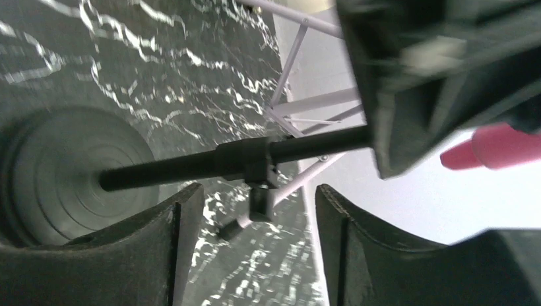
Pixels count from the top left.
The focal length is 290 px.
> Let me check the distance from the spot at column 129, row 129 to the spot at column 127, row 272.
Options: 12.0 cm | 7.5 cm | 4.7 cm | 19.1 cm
19.1 cm
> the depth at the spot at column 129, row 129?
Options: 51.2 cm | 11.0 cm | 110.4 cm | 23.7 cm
23.7 cm
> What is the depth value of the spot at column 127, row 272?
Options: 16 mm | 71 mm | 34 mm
71 mm
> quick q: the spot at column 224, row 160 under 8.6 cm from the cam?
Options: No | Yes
No
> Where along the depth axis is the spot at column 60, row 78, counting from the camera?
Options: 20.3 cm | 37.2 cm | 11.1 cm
20.3 cm
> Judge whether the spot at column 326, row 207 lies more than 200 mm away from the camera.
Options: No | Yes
No
